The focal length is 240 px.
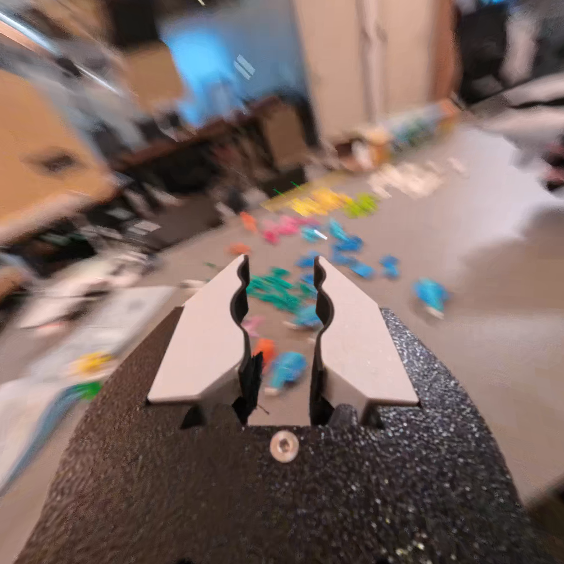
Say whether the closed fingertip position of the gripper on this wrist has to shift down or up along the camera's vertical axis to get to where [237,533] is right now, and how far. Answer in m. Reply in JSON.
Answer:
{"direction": "down", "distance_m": 0.057}

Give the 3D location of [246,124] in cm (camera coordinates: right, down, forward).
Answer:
(-23.9, -106.8, 160.9)

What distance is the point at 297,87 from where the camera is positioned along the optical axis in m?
3.538

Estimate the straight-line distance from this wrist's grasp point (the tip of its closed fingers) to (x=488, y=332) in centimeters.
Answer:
19.4

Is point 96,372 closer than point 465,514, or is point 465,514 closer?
point 465,514

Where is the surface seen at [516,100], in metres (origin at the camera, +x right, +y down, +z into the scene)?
(0.244, -0.189, 0.246)

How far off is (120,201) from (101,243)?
1.493m

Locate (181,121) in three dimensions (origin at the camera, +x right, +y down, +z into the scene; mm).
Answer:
(-712, -1139, 1679)

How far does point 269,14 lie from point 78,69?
3.141 metres

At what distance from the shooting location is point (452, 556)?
0.122ft

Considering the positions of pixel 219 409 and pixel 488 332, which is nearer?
pixel 219 409

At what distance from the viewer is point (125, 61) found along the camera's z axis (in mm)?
1181

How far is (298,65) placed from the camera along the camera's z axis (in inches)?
134.24

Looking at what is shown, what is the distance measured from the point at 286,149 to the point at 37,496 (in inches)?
170.10

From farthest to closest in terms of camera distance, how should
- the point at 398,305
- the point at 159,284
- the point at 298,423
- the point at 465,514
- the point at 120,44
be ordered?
1. the point at 120,44
2. the point at 159,284
3. the point at 398,305
4. the point at 298,423
5. the point at 465,514

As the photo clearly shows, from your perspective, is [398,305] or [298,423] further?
[398,305]

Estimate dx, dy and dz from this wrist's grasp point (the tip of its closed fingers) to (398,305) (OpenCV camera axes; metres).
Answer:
(0.124, 0.040, 0.101)

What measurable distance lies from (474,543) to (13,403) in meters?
0.424

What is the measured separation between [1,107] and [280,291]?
588mm

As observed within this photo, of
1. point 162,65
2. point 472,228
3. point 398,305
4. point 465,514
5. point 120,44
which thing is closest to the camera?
point 465,514

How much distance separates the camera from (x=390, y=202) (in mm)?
436

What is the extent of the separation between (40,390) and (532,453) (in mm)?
461

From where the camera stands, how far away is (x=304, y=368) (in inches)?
8.96

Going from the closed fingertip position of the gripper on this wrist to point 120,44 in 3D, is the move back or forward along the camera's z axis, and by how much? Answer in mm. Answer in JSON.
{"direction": "forward", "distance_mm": 983}

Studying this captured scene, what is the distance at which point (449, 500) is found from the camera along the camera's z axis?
43 mm

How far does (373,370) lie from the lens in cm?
7.0

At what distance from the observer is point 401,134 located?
580 mm
